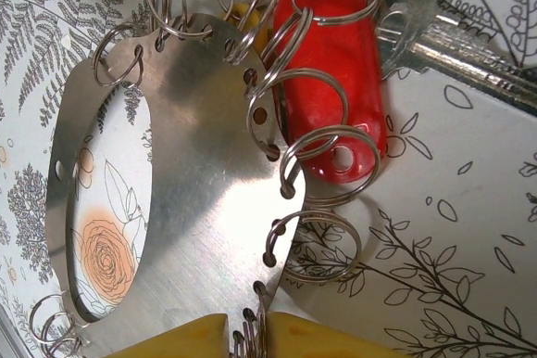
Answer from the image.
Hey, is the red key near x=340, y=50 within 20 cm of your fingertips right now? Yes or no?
yes
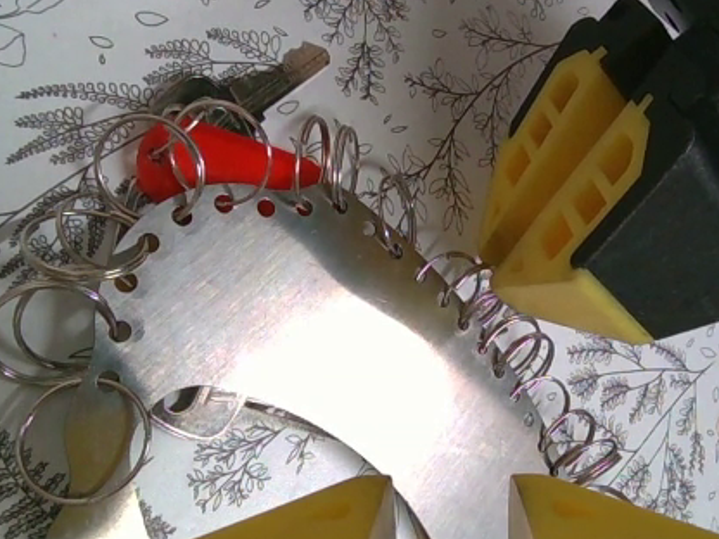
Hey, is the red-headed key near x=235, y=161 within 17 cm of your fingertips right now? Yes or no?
yes
